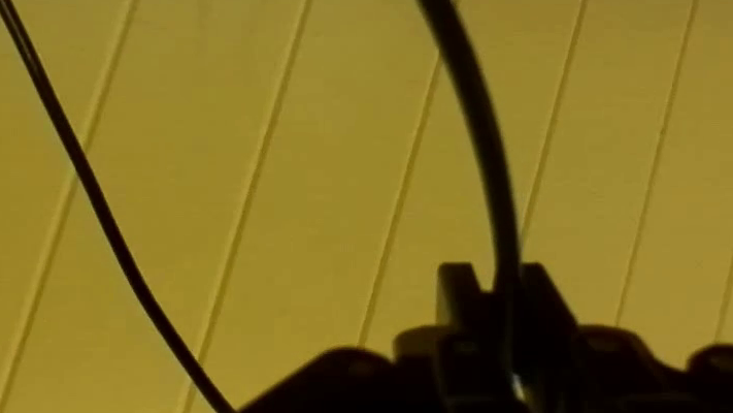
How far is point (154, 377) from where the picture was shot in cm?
37.2

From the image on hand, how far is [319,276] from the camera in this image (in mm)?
403

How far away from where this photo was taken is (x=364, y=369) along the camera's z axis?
0.12 metres

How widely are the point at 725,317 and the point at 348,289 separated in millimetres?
285

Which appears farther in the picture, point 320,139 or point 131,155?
point 320,139

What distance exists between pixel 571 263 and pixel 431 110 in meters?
0.14

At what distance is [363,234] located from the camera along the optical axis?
16.26 inches

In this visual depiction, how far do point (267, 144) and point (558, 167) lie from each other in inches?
7.30

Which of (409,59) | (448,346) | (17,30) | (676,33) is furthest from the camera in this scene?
(676,33)

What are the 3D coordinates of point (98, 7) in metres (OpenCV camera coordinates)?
(-0.127, -0.094, 0.358)

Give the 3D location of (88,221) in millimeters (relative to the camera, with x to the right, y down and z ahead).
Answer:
(-132, 7, 357)

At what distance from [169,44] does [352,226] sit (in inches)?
5.21

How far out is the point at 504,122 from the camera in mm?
450

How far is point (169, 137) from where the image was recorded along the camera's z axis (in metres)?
0.37

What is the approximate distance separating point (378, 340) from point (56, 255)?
6.80 inches

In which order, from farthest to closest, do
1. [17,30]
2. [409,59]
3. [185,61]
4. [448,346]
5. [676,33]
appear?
[676,33] > [409,59] > [185,61] > [17,30] > [448,346]

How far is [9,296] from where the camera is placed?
1.131ft

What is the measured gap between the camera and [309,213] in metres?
0.40

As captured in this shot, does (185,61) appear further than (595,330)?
Yes

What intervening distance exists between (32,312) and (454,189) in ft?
0.75

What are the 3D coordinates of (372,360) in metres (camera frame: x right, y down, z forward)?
(0.001, 0.025, 0.120)

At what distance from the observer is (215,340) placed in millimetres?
382

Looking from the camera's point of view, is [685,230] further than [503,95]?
Yes
